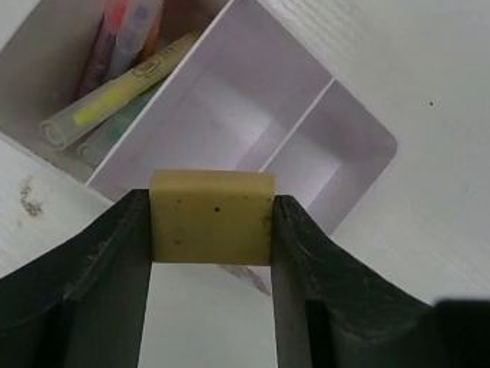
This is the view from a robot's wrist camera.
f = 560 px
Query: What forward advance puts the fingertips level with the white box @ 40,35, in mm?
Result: 70 mm
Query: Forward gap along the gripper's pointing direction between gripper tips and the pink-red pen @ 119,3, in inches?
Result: 4.1 in
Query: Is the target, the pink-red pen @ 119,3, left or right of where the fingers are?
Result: Left
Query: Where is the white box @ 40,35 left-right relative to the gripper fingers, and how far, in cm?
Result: 6.1 cm to the left
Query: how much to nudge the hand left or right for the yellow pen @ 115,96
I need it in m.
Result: 0.041 m to the left
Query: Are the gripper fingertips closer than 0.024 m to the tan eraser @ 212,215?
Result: Yes
